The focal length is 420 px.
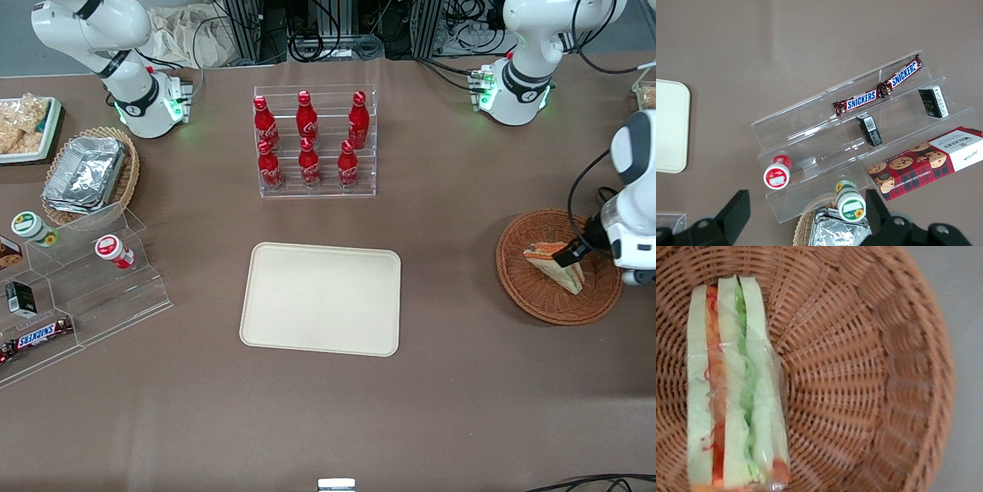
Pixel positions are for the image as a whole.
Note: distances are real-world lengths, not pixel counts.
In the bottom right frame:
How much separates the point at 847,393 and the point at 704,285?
0.431 feet

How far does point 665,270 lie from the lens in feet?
0.989

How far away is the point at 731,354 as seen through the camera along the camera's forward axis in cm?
28.0

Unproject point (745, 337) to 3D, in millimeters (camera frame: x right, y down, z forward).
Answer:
(-51, -21, 284)

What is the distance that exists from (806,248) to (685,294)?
94mm

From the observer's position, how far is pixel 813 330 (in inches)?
12.18

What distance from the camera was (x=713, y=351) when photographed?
11.00 inches

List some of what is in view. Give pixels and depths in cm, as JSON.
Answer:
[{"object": "basket", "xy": [897, 434], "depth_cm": 30.5}]

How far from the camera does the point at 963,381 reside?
12.75 inches

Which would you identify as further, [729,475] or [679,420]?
[679,420]

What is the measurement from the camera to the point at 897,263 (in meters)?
0.260

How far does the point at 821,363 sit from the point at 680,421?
0.386 ft

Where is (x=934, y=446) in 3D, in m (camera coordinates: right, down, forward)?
(0.078, 0.053, 0.283)

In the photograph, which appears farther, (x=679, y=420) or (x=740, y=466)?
(x=679, y=420)

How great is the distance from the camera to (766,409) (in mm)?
274

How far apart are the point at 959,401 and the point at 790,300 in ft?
0.502

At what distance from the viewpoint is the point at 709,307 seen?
286 mm

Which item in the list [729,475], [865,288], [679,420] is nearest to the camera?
[729,475]
